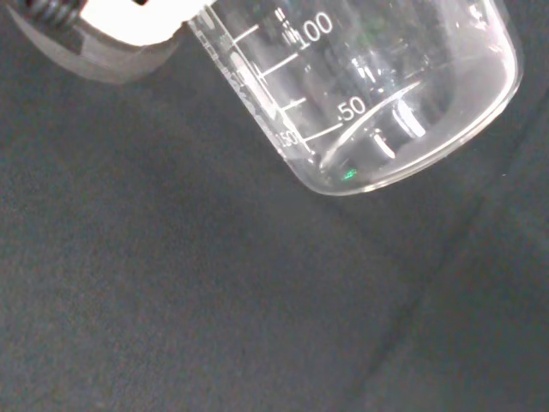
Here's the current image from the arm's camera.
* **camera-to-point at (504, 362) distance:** 0.334 meters
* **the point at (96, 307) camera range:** 0.257 meters
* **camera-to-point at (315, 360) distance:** 0.295 meters
